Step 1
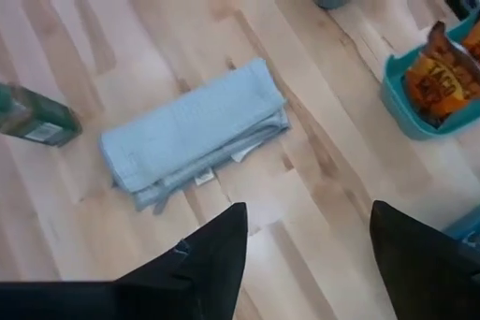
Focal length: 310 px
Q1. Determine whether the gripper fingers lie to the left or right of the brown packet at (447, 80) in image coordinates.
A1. Left

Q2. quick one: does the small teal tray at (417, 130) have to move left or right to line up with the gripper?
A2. Left

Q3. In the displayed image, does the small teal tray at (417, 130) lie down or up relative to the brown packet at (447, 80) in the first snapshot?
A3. Down

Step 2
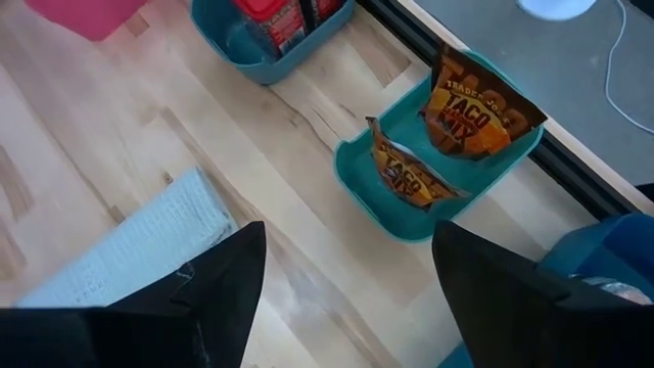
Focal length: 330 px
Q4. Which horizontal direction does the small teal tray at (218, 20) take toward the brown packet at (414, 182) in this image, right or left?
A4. Right

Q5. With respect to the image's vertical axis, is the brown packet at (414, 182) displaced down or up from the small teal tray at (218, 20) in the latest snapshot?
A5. Down

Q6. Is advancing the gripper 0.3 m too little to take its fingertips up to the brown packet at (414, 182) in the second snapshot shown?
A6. Nope

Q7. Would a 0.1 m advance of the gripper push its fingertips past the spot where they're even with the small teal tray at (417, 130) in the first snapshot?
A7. Nope

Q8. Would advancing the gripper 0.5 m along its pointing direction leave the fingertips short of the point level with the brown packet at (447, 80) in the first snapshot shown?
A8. Nope

